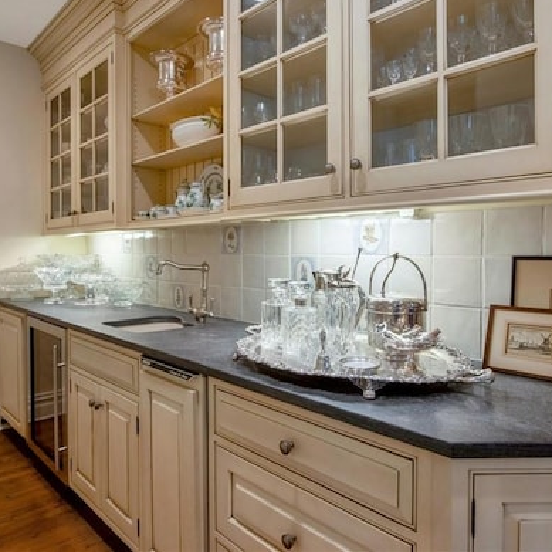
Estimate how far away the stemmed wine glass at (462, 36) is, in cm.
103.1
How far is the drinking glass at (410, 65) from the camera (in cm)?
113.5
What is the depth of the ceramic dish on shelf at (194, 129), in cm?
191.7
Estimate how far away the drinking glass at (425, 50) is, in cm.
110.0
